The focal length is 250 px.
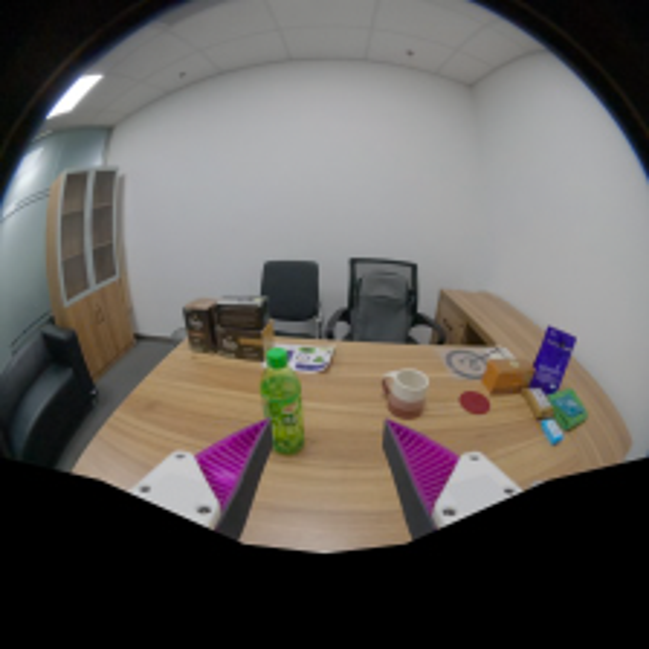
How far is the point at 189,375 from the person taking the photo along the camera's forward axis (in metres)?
0.608

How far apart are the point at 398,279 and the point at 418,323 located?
0.957ft

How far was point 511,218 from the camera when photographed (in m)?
1.191

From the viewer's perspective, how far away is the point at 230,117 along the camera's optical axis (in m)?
1.377

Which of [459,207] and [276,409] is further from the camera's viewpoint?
[459,207]

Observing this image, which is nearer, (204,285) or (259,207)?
(259,207)

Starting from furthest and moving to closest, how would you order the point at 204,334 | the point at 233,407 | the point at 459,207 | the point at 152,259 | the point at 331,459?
1. the point at 152,259
2. the point at 459,207
3. the point at 204,334
4. the point at 233,407
5. the point at 331,459

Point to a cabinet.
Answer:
(91,262)

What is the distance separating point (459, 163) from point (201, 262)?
2.214 metres

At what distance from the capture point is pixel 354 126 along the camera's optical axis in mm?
1404

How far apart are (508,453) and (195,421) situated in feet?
2.173

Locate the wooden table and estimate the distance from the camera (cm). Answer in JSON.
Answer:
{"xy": [334, 465], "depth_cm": 38.9}

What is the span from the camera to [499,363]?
0.539 m

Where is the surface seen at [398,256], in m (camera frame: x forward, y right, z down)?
(1.771, 0.532, -0.491)

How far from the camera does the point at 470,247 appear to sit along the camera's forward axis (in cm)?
168.9

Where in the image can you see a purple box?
(551, 360)

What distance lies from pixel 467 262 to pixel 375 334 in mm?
1097

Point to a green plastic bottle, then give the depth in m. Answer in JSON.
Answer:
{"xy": [282, 401], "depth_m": 0.355}

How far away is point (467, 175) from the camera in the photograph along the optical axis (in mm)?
1466

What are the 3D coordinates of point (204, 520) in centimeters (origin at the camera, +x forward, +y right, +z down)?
(5.3, -3.8, 6.2)

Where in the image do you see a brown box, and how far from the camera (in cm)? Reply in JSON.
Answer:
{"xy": [221, 325], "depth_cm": 65.6}

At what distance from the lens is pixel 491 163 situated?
1.275 metres
